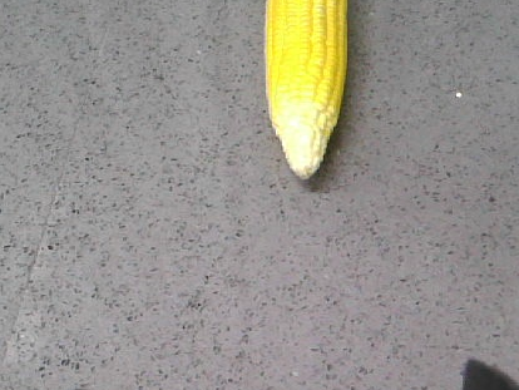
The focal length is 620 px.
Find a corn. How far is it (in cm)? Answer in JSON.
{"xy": [306, 6], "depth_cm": 35.2}
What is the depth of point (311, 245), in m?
0.319
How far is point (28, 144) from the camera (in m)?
0.356
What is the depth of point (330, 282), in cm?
30.7
